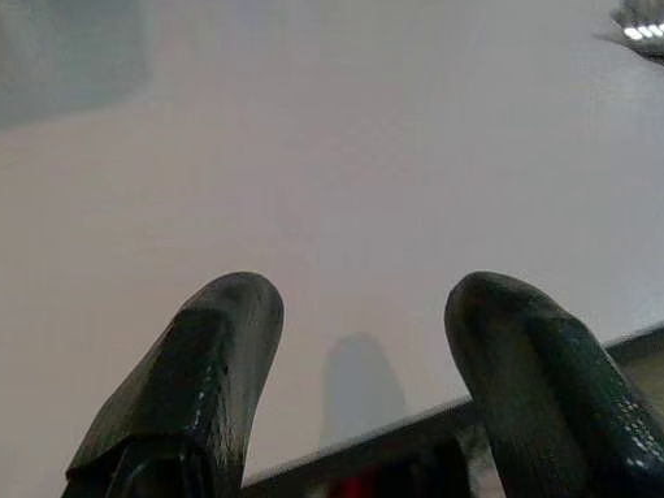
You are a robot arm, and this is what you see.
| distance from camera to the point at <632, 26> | 30 cm |
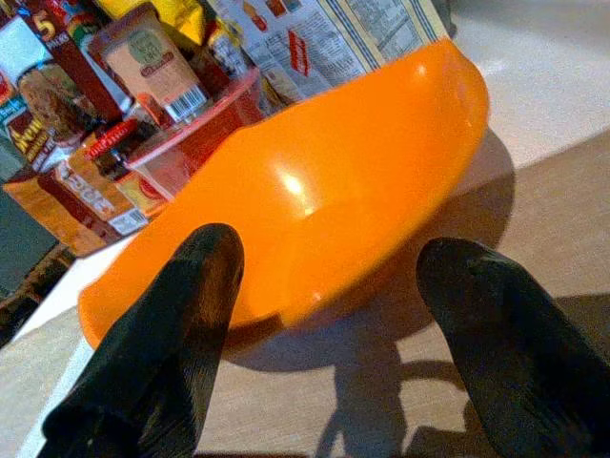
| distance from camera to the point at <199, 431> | 7 cm |
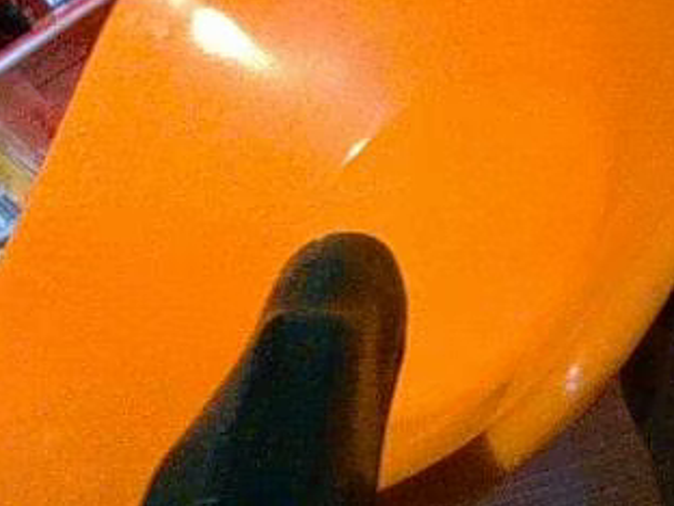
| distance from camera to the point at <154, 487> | 7 cm |
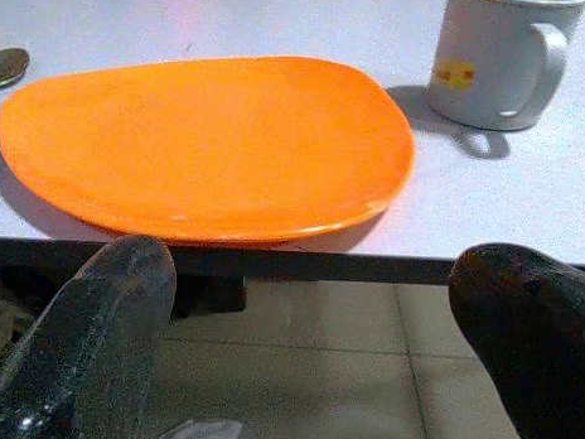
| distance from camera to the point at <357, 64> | 43 cm |
